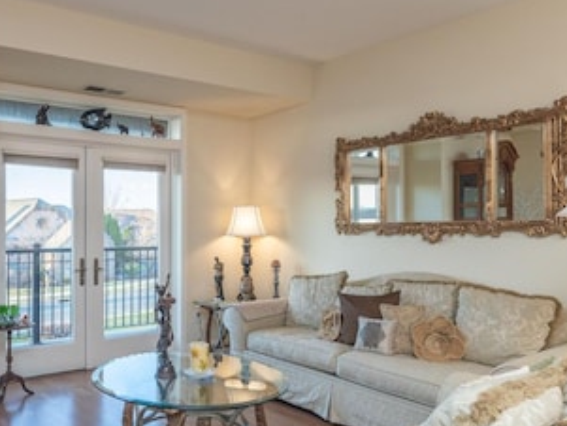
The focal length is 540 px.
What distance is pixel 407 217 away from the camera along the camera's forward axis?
4.44 meters

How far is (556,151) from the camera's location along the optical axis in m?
3.78

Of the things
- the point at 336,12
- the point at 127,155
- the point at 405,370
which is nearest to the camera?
the point at 405,370

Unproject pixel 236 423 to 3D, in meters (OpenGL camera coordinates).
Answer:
(-0.27, -1.19, -3.02)

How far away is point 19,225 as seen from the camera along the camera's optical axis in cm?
413

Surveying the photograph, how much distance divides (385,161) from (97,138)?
7.83 ft

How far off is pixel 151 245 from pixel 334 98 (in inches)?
82.5

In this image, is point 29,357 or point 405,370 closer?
point 405,370

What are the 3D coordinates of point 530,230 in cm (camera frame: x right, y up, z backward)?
(148, -13, -384)

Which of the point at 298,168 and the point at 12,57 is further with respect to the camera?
the point at 298,168

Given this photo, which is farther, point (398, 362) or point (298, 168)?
point (298, 168)

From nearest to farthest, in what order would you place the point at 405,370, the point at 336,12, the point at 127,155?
the point at 405,370, the point at 336,12, the point at 127,155

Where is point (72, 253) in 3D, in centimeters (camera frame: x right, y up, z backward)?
(-183, -35, -442)

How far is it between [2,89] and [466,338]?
3724 mm

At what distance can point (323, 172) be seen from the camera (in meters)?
5.00

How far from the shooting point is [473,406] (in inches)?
51.1

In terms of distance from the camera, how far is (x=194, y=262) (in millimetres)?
5173

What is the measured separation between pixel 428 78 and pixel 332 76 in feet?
2.93

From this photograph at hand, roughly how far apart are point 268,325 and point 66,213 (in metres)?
1.95

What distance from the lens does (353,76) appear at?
4.83m

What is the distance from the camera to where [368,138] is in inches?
184

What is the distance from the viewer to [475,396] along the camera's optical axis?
4.38ft

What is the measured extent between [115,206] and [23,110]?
116cm
